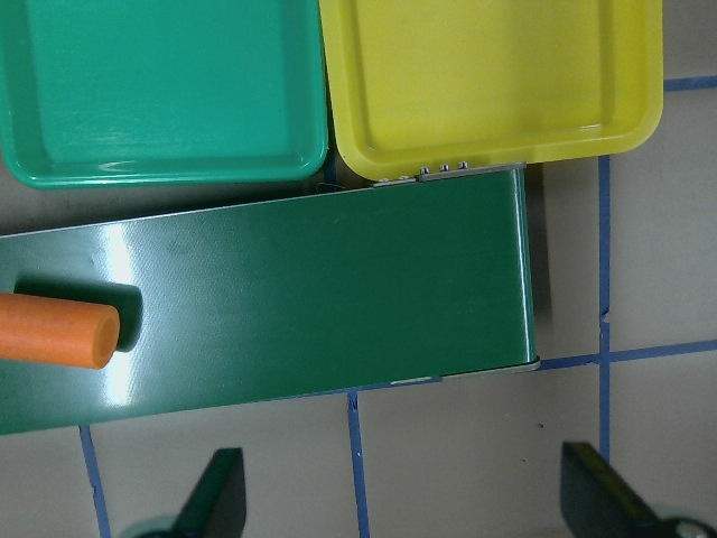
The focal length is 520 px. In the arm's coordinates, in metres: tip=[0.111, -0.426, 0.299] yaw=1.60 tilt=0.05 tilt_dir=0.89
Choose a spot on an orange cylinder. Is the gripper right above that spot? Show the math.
Orange cylinder: pixel (56, 331)
Going straight down, the gripper lands at: (366, 308)
Error right in the image ~ -0.213 m
Error up in the image ~ -0.005 m
Image right, in the arm's axes = (cos(yaw), sin(yaw)) = (cos(1.60), sin(1.60)) = (-0.029, 1.000)
Image up, in the arm's axes = (-sin(yaw), cos(yaw)) = (-1.000, -0.029)
Move = error right * image right + error up * image up = -0.213 * (-0.029, 1.000) + (-0.005) * (-1.000, -0.029) = (0.011, -0.213) m
Goal = tip + move = (0.111, -0.426) + (0.011, -0.213) = (0.122, -0.639) m
Length of the move = sqrt(0.011**2 + (-0.213)**2) = 0.213 m
Lined up (within 0.02 m)? 0.213 >= 0.02, so no
